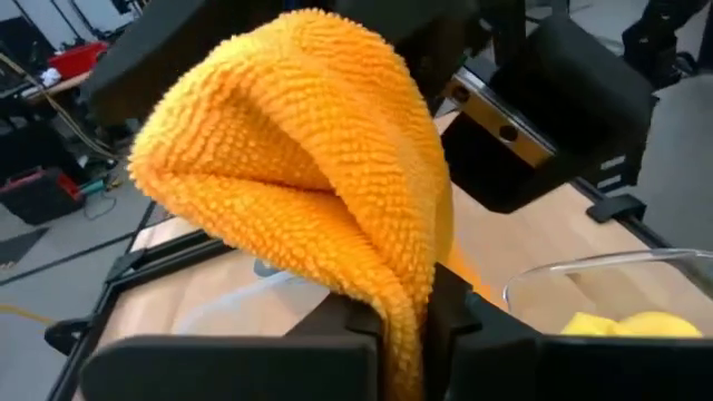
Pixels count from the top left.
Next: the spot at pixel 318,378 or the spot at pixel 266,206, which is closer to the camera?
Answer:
The spot at pixel 318,378 sits closer.
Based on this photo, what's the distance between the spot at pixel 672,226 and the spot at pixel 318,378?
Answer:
Close to 1671 millimetres.
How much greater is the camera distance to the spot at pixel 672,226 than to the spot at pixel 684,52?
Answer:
Looks like 689 millimetres.
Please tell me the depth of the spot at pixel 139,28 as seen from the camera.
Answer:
Maybe 80 millimetres.
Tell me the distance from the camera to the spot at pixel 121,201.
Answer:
3206 millimetres.
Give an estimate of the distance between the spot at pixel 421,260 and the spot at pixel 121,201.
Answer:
About 3792 millimetres apart.
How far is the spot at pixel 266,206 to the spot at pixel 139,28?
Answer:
Roughly 49 millimetres in a straight line.
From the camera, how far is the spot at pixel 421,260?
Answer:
Approximately 75 millimetres.
